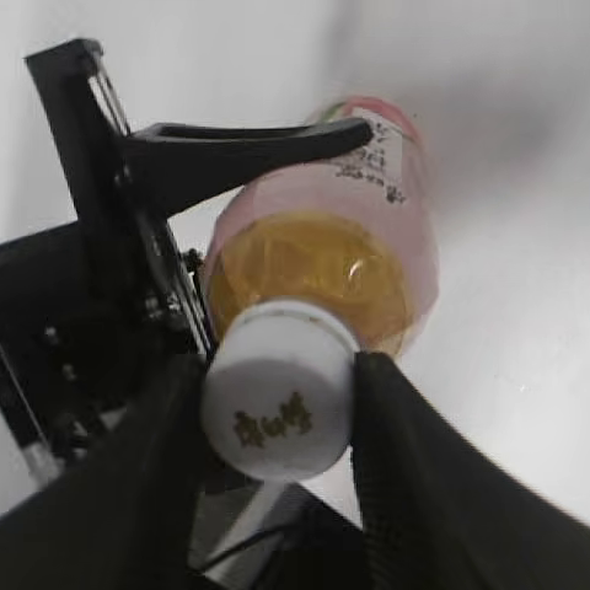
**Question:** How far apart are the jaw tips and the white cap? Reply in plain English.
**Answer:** Around 6mm, I'd say.

